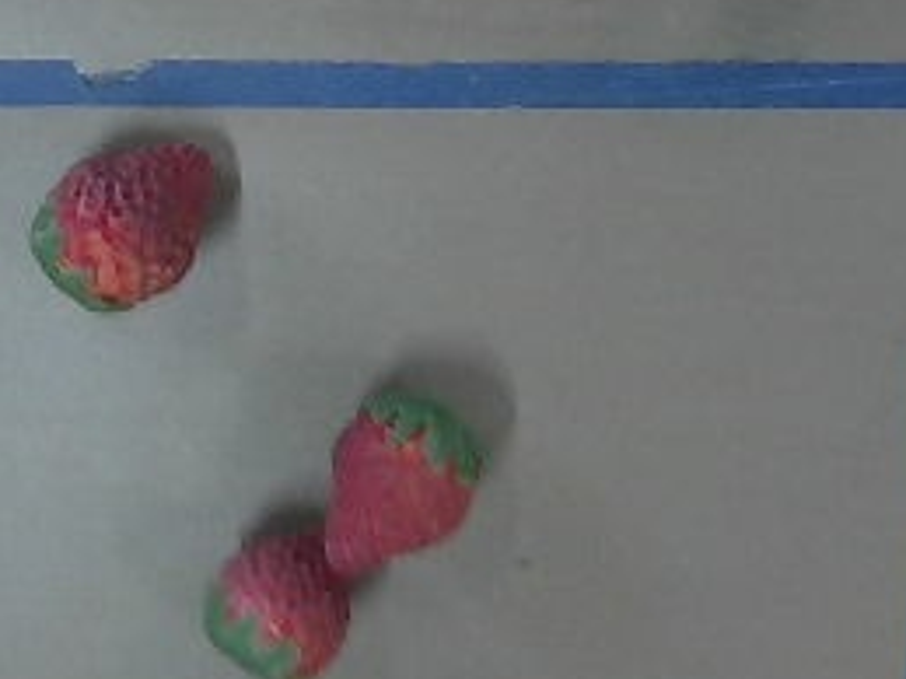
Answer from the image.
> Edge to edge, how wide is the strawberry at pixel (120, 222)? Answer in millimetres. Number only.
33
